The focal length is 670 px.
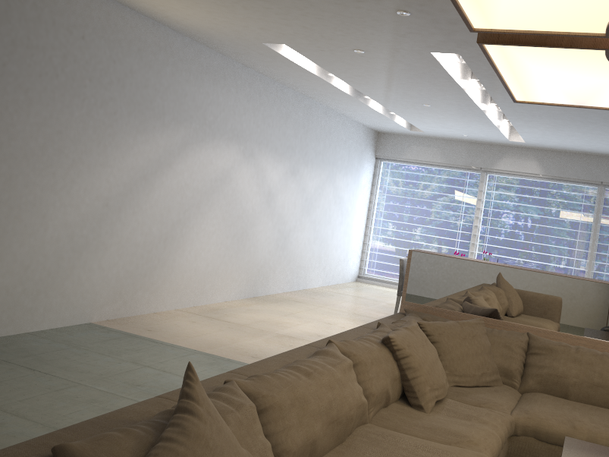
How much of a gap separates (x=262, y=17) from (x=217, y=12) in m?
0.36

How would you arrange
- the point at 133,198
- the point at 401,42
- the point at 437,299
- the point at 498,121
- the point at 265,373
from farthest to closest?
the point at 498,121 > the point at 133,198 > the point at 401,42 > the point at 437,299 > the point at 265,373

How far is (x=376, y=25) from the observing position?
462cm

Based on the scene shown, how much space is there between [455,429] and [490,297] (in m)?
1.43

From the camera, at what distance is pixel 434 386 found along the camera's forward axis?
9.82ft

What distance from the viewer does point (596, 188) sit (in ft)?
32.2

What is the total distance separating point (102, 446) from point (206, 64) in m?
5.29

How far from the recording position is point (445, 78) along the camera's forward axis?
6.01 metres

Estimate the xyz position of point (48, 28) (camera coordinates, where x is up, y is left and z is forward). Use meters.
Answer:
(1.36, 1.74, 4.60)

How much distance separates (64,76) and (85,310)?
182 centimetres

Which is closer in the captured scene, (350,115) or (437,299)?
(437,299)

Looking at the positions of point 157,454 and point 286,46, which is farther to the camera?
point 286,46

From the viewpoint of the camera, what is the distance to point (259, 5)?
15.1 ft

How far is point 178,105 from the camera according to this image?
6.04 meters

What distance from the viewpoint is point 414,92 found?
22.9 ft

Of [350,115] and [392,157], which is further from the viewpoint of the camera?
[392,157]

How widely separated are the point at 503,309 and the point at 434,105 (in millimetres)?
4075

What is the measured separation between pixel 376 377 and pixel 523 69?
143cm

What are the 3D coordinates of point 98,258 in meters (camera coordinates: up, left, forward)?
(-0.23, 1.63, 5.42)

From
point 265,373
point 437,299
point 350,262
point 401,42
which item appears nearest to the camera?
point 265,373

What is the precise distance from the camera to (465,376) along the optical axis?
3400 mm

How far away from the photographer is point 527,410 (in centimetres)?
316

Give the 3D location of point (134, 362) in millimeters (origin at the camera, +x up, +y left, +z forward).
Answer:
(-875, 1111, 4502)
